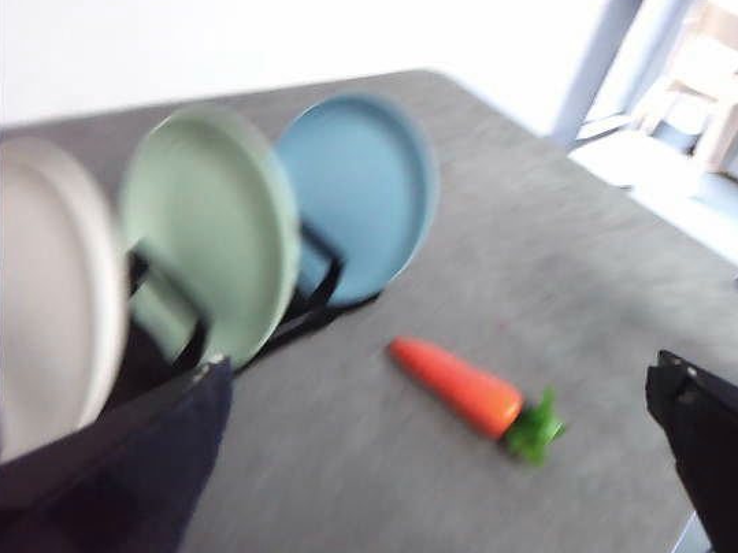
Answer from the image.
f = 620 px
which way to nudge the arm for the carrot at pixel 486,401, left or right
right
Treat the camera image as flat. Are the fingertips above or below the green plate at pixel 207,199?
below
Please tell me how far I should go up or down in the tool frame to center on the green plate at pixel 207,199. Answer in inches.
2.7 inches down
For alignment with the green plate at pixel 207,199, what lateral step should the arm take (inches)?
7.6 inches to the left
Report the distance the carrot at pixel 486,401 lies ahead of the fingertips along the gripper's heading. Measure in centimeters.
34.1 centimeters
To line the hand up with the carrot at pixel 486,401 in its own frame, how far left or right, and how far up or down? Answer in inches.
1.4 inches to the right / 9.4 inches down
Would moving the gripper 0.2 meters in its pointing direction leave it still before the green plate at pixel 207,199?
yes
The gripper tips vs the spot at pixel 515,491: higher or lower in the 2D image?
higher
